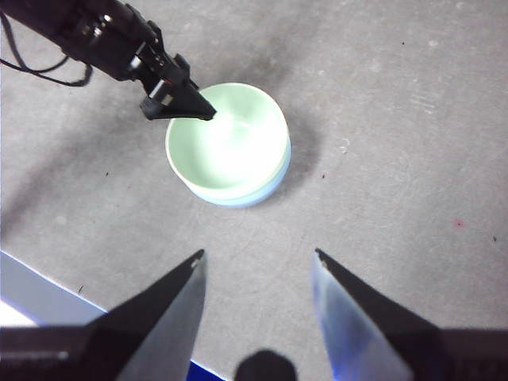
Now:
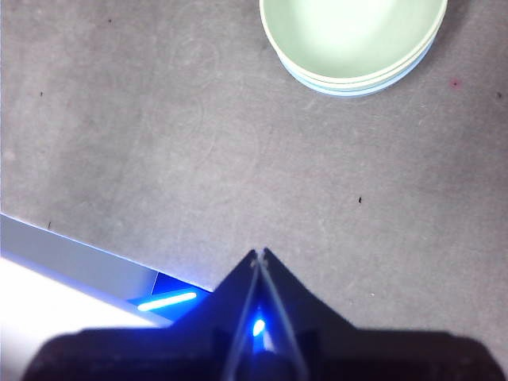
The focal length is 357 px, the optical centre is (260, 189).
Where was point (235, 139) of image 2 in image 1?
[271, 237]
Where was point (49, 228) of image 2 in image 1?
[79, 292]
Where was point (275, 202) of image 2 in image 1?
[299, 299]
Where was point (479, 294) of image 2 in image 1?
out of view
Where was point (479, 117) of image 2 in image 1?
[478, 253]
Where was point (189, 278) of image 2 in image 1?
[206, 363]
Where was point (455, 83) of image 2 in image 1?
[458, 223]
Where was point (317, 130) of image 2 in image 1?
[342, 242]
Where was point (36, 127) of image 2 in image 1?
[94, 200]
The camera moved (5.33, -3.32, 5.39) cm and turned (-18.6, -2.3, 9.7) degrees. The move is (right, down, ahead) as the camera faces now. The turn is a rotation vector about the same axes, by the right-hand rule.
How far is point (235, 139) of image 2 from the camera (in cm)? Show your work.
In image 1: (271, 237)
Lens distortion: small
Without the rotation = (271, 237) rotated by (18.6, 2.3, -9.7) degrees = (284, 117)
Disparity in x = 284 − 235 = 49 px
Pixels from centre = 284 − 260 = 24 px
Depth = (focal length × move right − pixels from centre × move ahead) ÷ disparity = (357 × 5.33 − 24 × 5.39) ÷ 49 = (1902.81 − 129.36) ÷ 49 = 1773.45 ÷ 49 = 36.2 cm
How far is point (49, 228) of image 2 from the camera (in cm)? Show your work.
In image 1: (79, 292)
Lens distortion: small
Without the rotation = (79, 292) rotated by (18.6, 2.3, -9.7) degrees = (114, 199)
Disparity in x = 114 − 49 = 65 px
Pixels from centre = 114 − 260 = -146 px
Depth = (focal length × move right − pixels from centre × move ahead) ÷ disparity = (357 × 5.33 − (-146) × 5.39) ÷ 65 = (1902.81 − (-786.94)) ÷ 65 = 2689.75 ÷ 65 = 41.4 cm
